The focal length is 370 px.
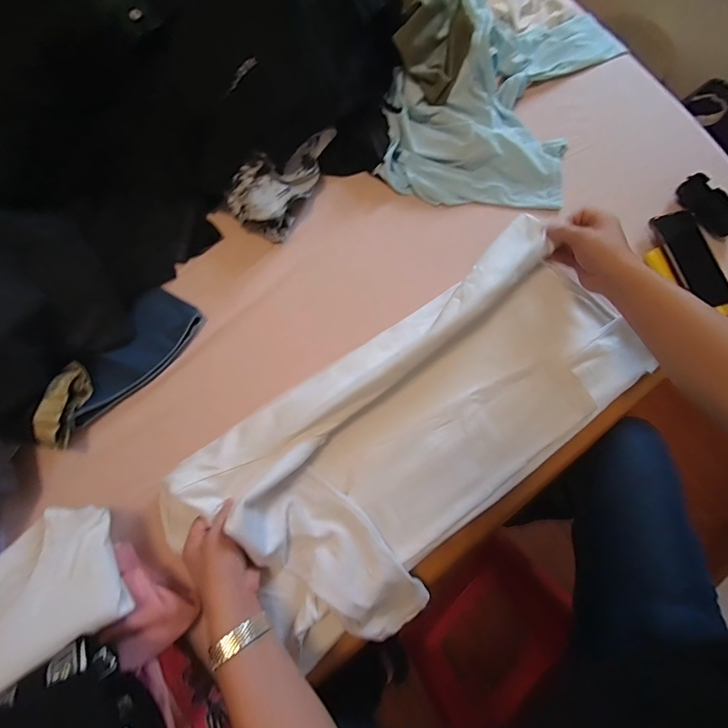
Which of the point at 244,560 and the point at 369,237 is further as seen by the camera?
the point at 369,237

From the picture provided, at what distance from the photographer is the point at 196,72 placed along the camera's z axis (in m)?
0.491

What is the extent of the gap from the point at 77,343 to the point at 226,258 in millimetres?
237

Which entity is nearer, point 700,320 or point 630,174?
point 700,320

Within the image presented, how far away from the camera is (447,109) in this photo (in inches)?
23.61

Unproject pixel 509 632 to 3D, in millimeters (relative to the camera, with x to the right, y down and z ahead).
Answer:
(294, 539, 745)

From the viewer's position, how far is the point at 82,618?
0.389 meters

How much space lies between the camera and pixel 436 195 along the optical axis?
607 millimetres

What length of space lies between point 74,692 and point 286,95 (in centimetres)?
71.1

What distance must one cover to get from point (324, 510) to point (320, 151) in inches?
20.74

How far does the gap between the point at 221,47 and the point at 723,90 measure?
3.998ft

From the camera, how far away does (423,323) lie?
54.5 centimetres

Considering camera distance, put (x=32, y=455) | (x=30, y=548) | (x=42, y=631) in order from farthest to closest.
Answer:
(x=32, y=455) > (x=30, y=548) > (x=42, y=631)

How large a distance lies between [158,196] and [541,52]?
67.7 centimetres

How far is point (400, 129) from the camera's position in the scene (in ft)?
1.970

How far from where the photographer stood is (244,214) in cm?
55.2

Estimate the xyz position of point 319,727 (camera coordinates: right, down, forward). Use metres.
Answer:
(-0.042, 0.346, 0.356)

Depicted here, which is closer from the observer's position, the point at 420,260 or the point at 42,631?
the point at 42,631

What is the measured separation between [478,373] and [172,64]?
1.891ft

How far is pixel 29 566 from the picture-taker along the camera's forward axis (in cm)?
41.6

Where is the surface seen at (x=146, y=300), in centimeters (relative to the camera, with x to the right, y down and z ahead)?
(-32.3, -9.5, 56.2)

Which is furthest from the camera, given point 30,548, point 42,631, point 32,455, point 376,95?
point 376,95

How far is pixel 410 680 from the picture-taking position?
87.5 centimetres
